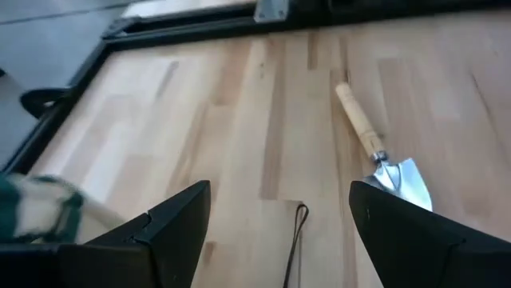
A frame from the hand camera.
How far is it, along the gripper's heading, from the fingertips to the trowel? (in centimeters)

10.7 cm.

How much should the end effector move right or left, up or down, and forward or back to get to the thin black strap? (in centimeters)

3.1 cm to the right, 8.0 cm down and 10.9 cm forward.

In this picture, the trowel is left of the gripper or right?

Right.

